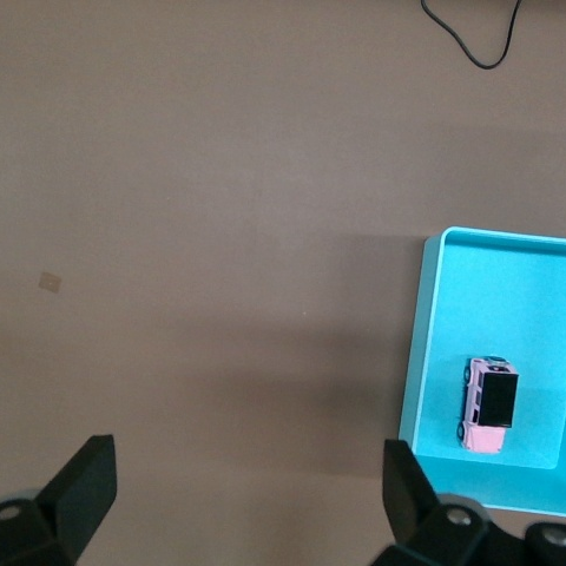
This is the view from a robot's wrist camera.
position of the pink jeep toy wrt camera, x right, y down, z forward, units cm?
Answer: [25.7, 11.5, 56.3]
